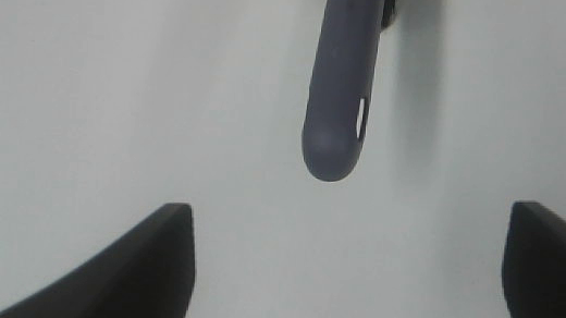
[request] How far must you still advance to be level with the brush handle near (347,43) (cm)? Digits only.
[reply] 14.7
[request] Up-down offset from the TCP line to the brush handle near (347,43), per the wrist camera (cm)? Digits only. Positive means down.
[reply] -0.6
